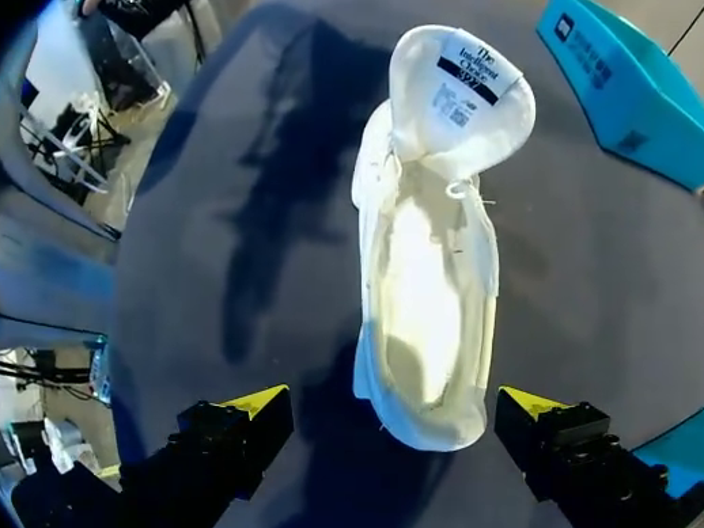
Prompt: How far off is the tongue label located at (x=465, y=68) from the surface at (x=632, y=308)?
1. 31.3 cm 2. 15.2 cm
Response: 1

Prompt: Which of the two, the surface at (x=290, y=281) or the tongue label located at (x=465, y=68), is further from the camera?
1. the tongue label located at (x=465, y=68) 2. the surface at (x=290, y=281)
Response: 2

Prompt: camera-to-surface at (x=341, y=64) minus camera-to-surface at (x=632, y=308)?
1. 13.0 cm 2. 4.7 cm 3. 7.8 cm
Response: 1

Prompt: What's the distance between the surface at (x=288, y=178) and the surface at (x=628, y=209)?
1. 41.6 cm 2. 83.1 cm
Response: 1

